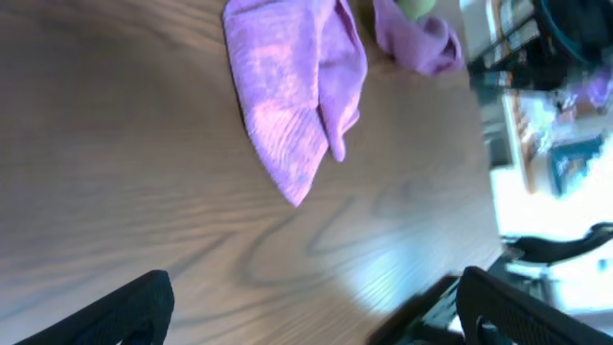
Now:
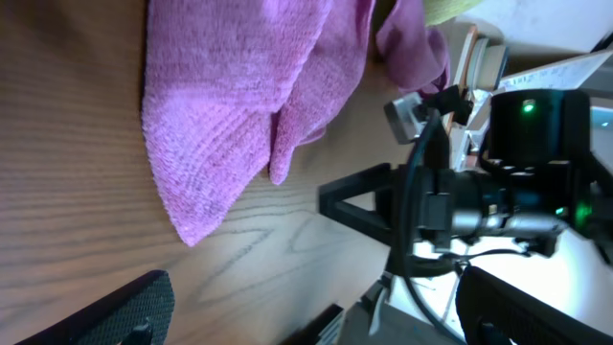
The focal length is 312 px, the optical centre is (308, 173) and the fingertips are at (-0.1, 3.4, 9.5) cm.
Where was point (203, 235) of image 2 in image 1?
[301, 197]
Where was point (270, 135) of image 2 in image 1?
[321, 126]
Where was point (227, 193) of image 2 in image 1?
[307, 168]
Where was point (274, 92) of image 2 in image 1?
[308, 93]
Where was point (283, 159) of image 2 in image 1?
[336, 139]
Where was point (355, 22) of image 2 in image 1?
[349, 39]
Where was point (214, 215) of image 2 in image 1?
[303, 182]
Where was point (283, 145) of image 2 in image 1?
[332, 128]
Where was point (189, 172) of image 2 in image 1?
[279, 155]
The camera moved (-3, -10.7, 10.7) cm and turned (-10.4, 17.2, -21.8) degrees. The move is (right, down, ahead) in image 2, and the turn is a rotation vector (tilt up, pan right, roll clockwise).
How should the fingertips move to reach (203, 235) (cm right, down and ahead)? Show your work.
Same point in image 1: (301, 197)
Lens distortion: small
Corrected for the turn = (301, 197) rotated by (10.4, -17.2, 21.8) degrees = (208, 118)
Shift in y = 118 - 235 = -117 px
Pixels from centre = 118 - 173 = -55 px
Depth = (focal length × move down - pixels from centre × move ahead) / shift = (312 × (-10.7) - (-55) × 10.7) / (-117) = (-3338.4 - (-588.5)) / (-117) = -2749.9 / (-117) = 23.5 cm
Right of the camera = (x - centre x) × depth / focal length = (203 - 308) × 23.5 / 312 = -7.9 cm
Down from the camera = (y - centre y) × depth / focal length = (235 - 173) × 23.5 / 312 = 4.7 cm
From the fingertips = (right, down, depth) - fingertips = (-7.9, 4.7, 23.5) - (-0.1, 3.4, 9.5) = (-7.8, 1.3, 14.0) cm
Would the fingertips close on that exact spot? no
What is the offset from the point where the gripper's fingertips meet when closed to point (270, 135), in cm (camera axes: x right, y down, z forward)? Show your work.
Same point in image 1: (321, 126)
Lens distortion: small
Corrected for the turn = (321, 126) rotated by (10.4, -17.2, 21.8) degrees = (255, 55)
Shift in y = 55 - 135 = -80 px
Pixels from centre = 55 - 173 = -118 px
Depth = (focal length × move down - pixels from centre × move ahead) / shift = (312 × (-10.7) - (-118) × 10.7) / (-80) = (-3338.4 - (-1262.6)) / (-80) = -2075.8 / (-80) = 25.9 cm
Right of the camera = (x - centre x) × depth / focal length = (270 - 308) × 25.9 / 312 = -3.2 cm
Down from the camera = (y - centre y) × depth / focal length = (135 - 173) × 25.9 / 312 = -3.2 cm
From the fingertips = (right, down, depth) - fingertips = (-3.2, -3.2, 25.9) - (-0.1, 3.4, 9.5) = (-3.1, -6.6, 16.4) cm
Would the fingertips close on that exact spot? no
